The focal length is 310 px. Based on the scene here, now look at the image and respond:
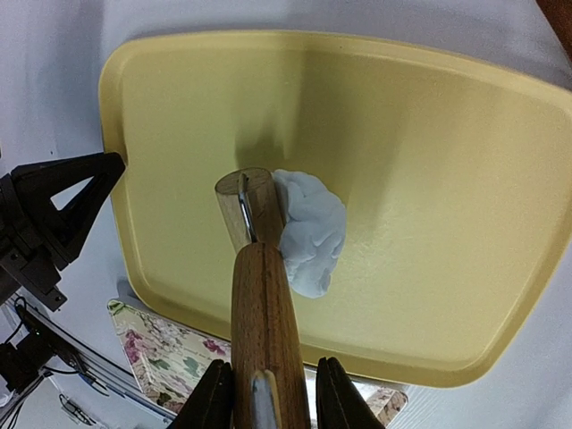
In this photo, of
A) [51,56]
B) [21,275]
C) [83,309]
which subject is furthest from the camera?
[83,309]

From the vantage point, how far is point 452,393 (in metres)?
0.207

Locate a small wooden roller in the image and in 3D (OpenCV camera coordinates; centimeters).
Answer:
(243, 210), at (-1.6, -0.2, 13.9)

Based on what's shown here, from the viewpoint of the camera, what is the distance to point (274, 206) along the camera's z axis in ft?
0.481

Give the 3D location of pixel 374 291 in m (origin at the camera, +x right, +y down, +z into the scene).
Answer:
(0.058, 0.047, 0.181)

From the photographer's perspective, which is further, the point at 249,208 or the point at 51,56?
the point at 51,56

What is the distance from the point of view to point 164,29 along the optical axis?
0.146 metres

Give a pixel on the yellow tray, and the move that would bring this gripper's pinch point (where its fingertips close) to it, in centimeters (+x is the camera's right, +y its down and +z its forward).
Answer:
(429, 223), offset (7.7, -4.7, 5.7)

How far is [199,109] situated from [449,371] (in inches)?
9.95

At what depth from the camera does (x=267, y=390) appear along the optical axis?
73 mm

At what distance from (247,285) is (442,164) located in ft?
0.354

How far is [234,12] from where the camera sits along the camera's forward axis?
133 mm

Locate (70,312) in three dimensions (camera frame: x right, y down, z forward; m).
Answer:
(-0.298, 0.138, 0.353)

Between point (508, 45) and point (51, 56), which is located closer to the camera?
point (508, 45)

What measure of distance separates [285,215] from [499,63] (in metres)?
0.129

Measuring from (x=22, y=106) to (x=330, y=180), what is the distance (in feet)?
0.949

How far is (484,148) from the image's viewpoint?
0.410 feet

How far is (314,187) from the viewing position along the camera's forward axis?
148mm

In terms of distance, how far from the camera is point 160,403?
351 mm
